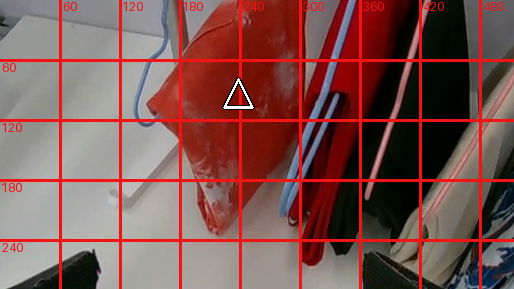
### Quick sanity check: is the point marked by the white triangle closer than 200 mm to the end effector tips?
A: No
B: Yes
A

